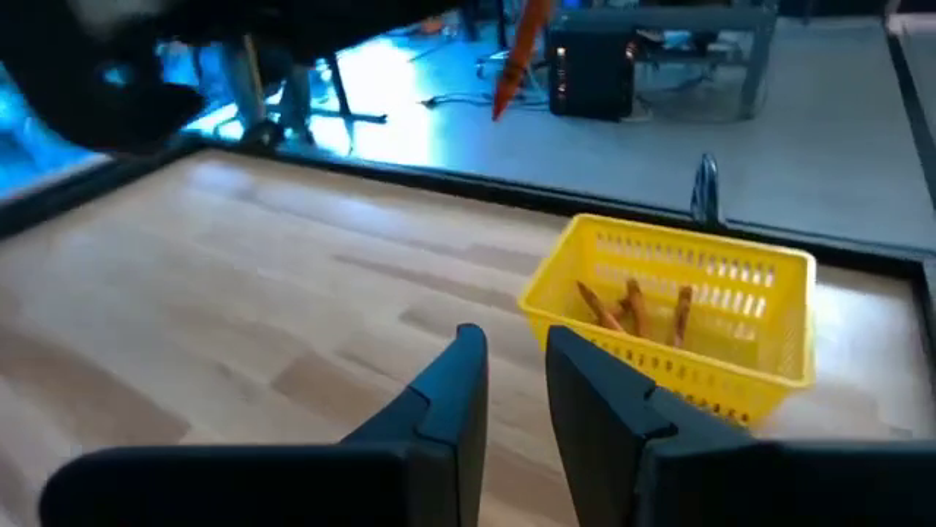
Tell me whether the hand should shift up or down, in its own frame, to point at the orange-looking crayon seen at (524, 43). up
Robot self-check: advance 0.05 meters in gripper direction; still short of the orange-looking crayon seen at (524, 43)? yes
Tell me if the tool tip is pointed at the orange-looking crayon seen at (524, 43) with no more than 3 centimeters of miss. no
